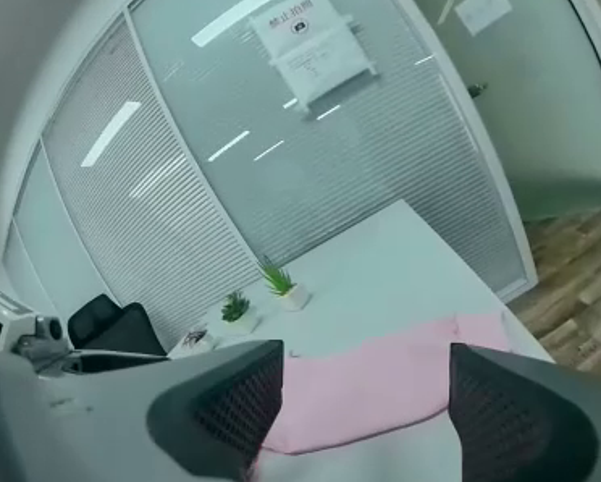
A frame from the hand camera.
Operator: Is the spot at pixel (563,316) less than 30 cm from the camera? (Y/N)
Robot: N
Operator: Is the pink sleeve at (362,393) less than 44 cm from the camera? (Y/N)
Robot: Y
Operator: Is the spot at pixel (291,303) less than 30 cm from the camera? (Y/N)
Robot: N
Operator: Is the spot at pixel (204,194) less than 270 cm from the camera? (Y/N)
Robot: Y
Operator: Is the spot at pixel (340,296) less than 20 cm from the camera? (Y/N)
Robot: N
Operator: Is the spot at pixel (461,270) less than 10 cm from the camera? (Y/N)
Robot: N
